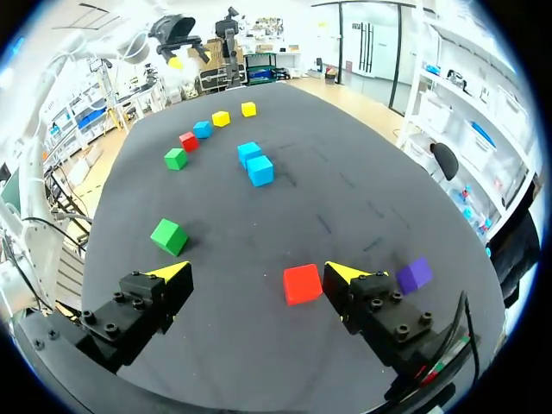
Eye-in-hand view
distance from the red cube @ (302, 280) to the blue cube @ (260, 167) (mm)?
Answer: 161 mm
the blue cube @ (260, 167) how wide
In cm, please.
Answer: 3.5 cm
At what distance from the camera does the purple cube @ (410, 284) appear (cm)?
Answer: 13.4 cm
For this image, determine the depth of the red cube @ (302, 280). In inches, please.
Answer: 5.8 in
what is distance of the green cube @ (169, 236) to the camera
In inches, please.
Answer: 7.3 in
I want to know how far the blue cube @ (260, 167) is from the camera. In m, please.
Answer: 0.251 m
